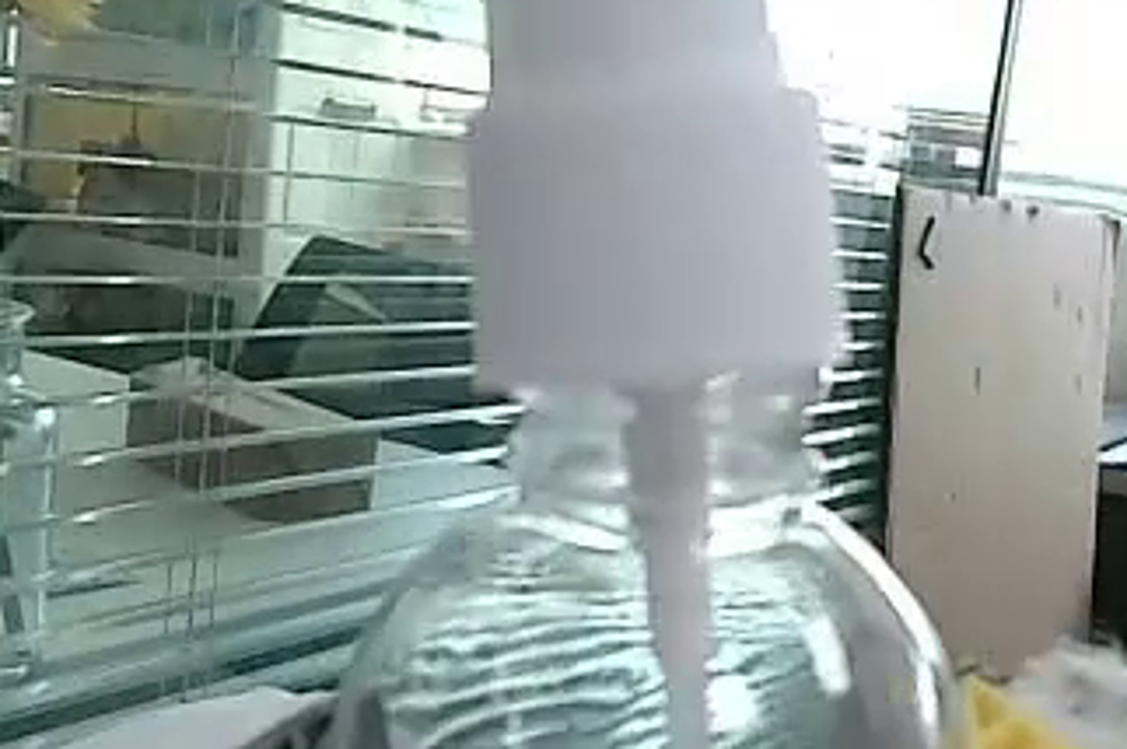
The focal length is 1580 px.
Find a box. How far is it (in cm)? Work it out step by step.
Position in the image: (243, 432)
Edges: (227, 505), (270, 390)
Apparent span = √((270 - 227)² + (505 - 390)²) = 123 px
True span ≈ 5.8 cm
Depth = focal length · true span / apparent span = 1580 · 5.8 / 123 = 74.5 cm
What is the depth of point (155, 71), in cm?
66.4
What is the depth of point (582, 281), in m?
0.097
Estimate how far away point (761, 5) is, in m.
0.099
